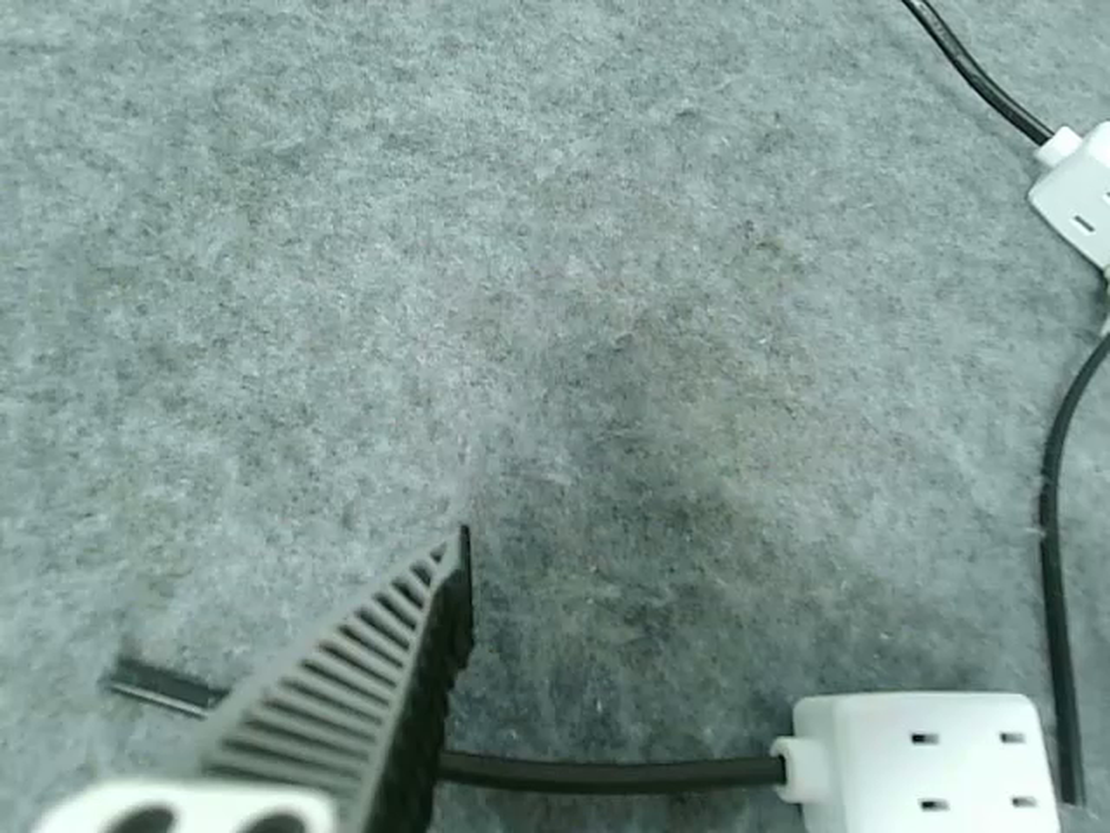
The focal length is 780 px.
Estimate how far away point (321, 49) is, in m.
0.20
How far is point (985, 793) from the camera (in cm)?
14.9
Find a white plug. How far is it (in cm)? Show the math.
Pixel: (914, 762)
Edge pixels: (786, 762), (1046, 762)
Size in the image = 1046 - 786 = 260 px
Physical size ≈ 5.3 cm
Depth = focal length × physical size / size in the image = 780 × 5.3 / 260 = 15.9 cm
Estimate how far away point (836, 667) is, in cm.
17.6
